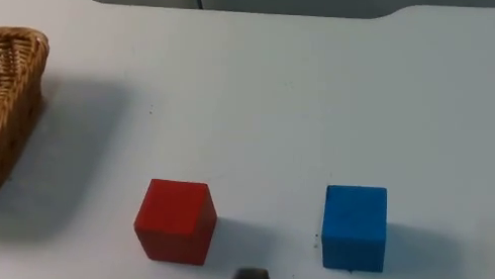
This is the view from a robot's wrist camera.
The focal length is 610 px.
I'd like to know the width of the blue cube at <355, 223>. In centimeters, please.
4.8 cm
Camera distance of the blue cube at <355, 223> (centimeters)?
47.5 cm
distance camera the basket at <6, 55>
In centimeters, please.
64.8 cm
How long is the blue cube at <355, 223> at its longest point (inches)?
2.7 in
